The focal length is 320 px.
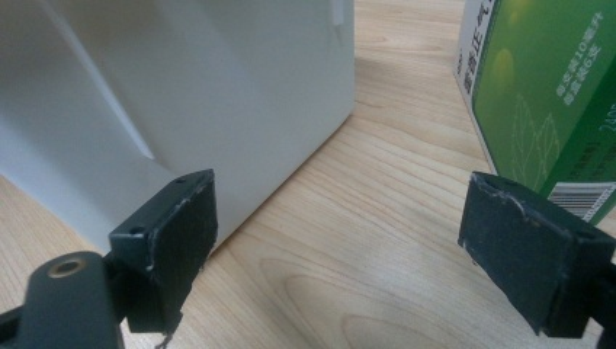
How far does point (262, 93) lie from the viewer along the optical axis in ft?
0.434

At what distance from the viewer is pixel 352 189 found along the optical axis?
16.6 centimetres

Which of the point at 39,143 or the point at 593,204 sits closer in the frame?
the point at 39,143

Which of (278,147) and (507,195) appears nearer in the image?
(507,195)

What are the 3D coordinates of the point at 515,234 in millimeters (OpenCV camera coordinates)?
(48, 14, 72)

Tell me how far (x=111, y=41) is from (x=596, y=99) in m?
0.132

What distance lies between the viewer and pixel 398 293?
126mm

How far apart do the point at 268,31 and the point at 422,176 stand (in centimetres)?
10.4

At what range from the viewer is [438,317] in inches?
4.62

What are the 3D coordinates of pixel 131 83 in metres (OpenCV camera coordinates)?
(-0.049, -0.025, 0.088)

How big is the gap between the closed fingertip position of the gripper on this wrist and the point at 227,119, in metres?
0.049

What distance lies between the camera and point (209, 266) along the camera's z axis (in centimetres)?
14.5

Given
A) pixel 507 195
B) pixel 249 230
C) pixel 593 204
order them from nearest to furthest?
1. pixel 507 195
2. pixel 593 204
3. pixel 249 230

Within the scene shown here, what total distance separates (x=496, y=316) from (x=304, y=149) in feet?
0.374

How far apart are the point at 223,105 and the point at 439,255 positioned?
108 millimetres

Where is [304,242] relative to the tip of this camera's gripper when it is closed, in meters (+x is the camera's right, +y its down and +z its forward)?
(-0.010, 0.025, 0.035)

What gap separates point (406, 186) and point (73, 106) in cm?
14.0

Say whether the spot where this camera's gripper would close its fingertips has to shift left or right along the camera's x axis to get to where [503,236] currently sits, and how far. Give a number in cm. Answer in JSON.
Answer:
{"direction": "right", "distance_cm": 3.9}

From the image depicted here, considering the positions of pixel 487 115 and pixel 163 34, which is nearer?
pixel 163 34

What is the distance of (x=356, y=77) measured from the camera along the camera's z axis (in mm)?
245

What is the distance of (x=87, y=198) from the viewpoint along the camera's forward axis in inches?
3.71

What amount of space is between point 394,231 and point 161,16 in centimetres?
12.2

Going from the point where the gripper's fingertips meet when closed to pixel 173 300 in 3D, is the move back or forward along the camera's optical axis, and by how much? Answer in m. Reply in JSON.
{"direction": "back", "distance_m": 0.044}

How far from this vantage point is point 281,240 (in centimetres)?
15.0

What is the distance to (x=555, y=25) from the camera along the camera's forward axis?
104 mm

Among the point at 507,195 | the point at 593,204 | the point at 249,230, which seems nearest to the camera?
the point at 507,195

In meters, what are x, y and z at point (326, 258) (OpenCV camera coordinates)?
(0.008, 0.037, 0.141)
